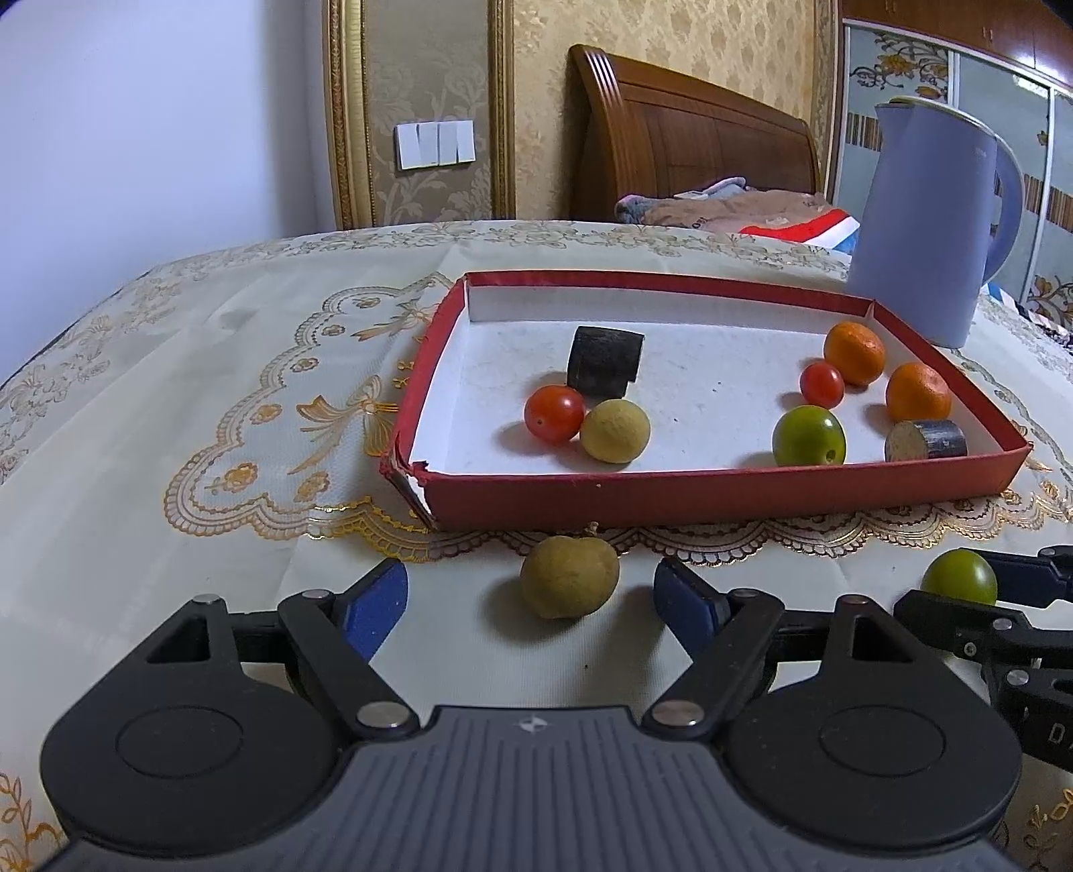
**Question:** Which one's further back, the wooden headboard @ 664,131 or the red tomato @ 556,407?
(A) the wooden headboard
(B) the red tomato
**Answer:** (A) the wooden headboard

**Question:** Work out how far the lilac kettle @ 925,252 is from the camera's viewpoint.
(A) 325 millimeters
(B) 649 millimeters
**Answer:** (A) 325 millimeters

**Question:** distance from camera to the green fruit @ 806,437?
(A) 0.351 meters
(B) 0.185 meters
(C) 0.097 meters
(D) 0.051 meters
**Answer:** (B) 0.185 meters

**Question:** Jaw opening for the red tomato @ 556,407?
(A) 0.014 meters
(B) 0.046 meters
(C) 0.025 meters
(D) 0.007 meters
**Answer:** (C) 0.025 meters

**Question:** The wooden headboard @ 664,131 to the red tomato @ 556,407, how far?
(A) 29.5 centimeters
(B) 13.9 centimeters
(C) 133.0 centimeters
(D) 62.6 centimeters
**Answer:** (C) 133.0 centimeters

